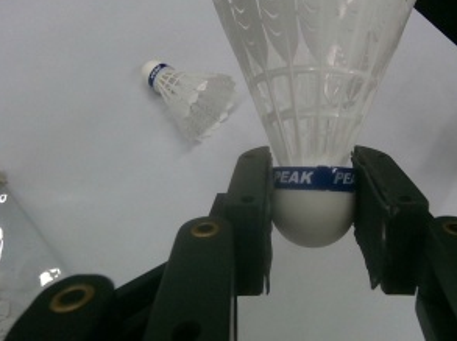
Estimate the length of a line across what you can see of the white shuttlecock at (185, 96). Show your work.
Actual size ≈ 4.4 cm
Endpoints: (179, 126), (190, 73)
Apparent size = sqrt((190 - 179)^2 + (126 - 73)^2) = 54 px
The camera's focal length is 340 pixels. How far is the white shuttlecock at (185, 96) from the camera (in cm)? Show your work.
Depth = focal length * actual size / apparent size = 340 * 4.4 / 54 = 27.7 cm
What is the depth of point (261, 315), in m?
0.262
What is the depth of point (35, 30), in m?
0.295
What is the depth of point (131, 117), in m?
0.293
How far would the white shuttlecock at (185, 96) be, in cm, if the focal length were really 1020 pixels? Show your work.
Depth = focal length * actual size / apparent size = 1020 * 4.4 / 54 = 83.1 cm
